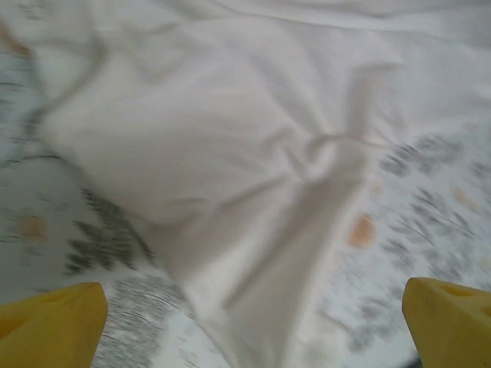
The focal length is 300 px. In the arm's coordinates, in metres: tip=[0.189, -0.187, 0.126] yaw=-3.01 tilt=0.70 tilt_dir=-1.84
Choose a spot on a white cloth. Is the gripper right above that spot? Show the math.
White cloth: pixel (232, 120)
Spot straight below the gripper: (199, 266)
Error right in the image: about 0.022 m
Error up in the image: about 0.105 m
Image right, in the arm's axes = (cos(yaw), sin(yaw)) = (cos(-3.01), sin(-3.01)) = (-0.991, -0.131)
Image up, in the arm's axes = (-sin(yaw), cos(yaw)) = (0.131, -0.991)
Move = error right * image right + error up * image up = 0.022 * (-0.991, -0.131) + 0.105 * (0.131, -0.991) = (-0.008, -0.107) m
New position = tip + move = (0.189, -0.187) + (-0.008, -0.107) = (0.181, -0.294) m
Length of the move = sqrt((-0.008)^2 + (-0.107)^2) = 0.107 m
Lined up (within 0.02 m)? 0.107 >= 0.02, so no
